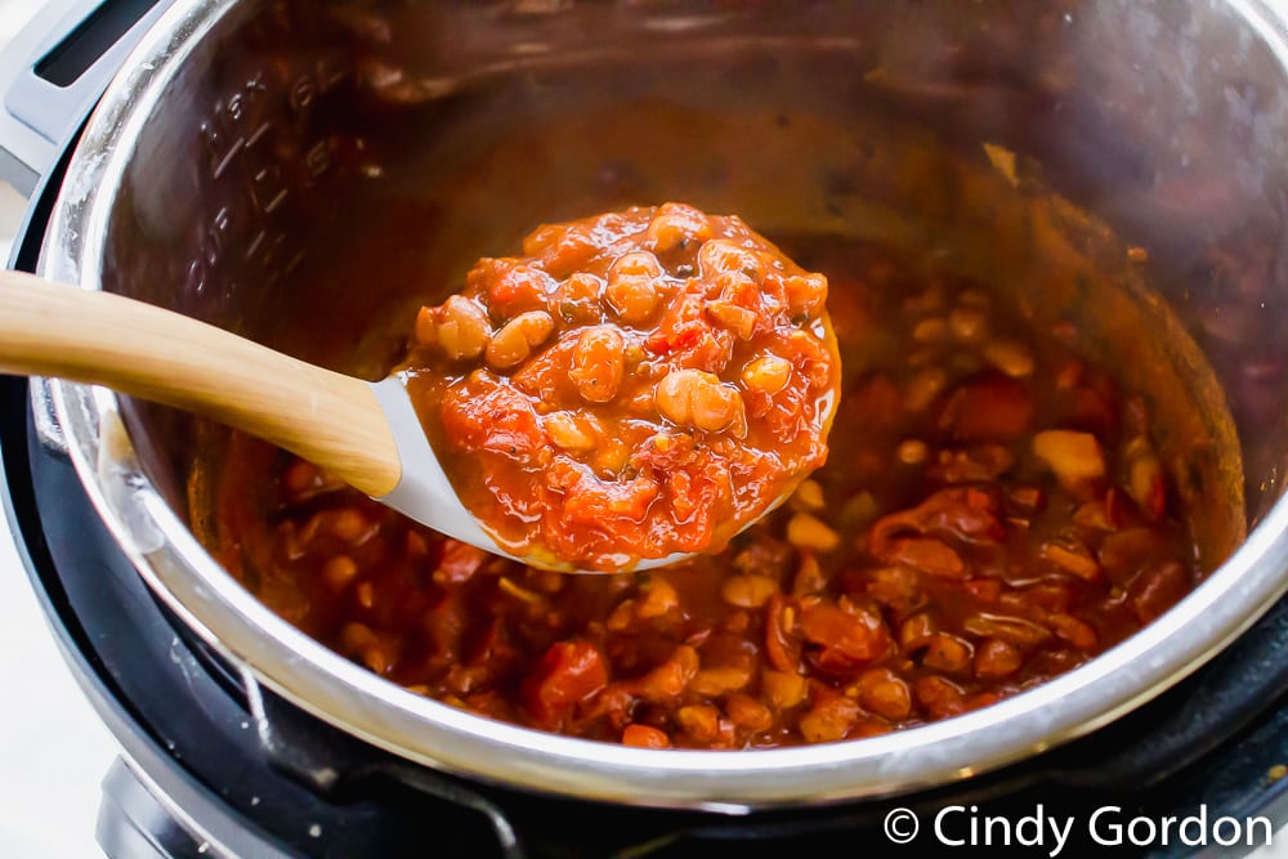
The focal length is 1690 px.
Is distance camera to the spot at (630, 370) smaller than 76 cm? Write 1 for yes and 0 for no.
1

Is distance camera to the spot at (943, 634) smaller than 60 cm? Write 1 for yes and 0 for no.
1

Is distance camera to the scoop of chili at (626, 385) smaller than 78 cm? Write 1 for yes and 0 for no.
1

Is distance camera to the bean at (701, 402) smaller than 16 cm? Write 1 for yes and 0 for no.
0

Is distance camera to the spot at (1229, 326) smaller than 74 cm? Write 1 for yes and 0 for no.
1

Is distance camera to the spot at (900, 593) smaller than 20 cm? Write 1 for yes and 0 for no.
0

